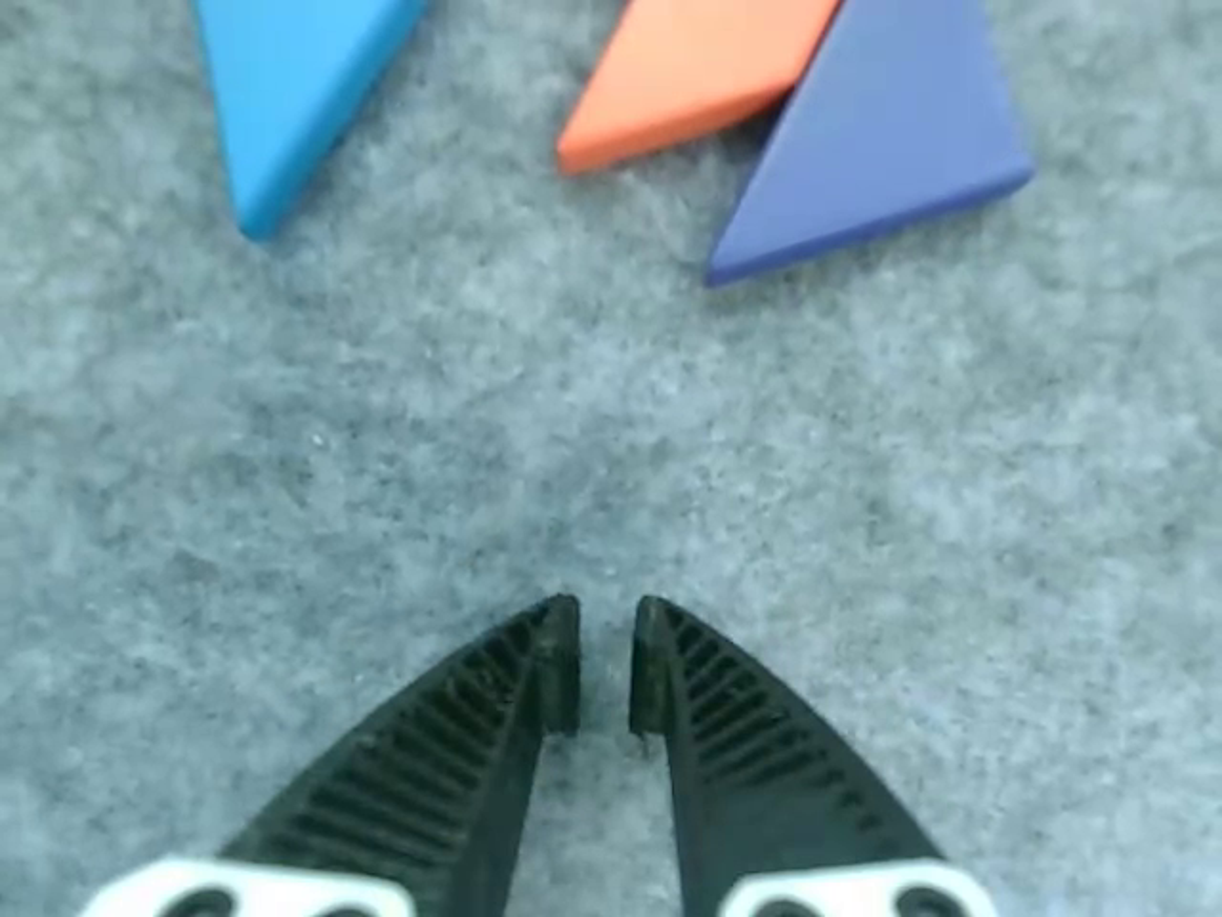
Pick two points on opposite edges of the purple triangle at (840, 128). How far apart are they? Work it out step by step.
Actual size ≈ 2.5 cm
Edge pixels: (817, 54), (875, 236)
Apparent size = √((875 - 817)² + (236 - 54)²) = 191 px
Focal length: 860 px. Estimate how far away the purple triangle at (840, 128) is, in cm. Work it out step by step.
Distance = focal length × actual size / apparent size = 860 × 2.5 / 191 = 11.3 cm
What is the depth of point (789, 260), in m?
0.12
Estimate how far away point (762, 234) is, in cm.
11.4
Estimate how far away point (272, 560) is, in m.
0.12
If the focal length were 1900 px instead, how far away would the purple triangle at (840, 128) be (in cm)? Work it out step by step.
Distance = focal length × actual size / apparent size = 1900 × 2.5 / 191 = 24.9 cm
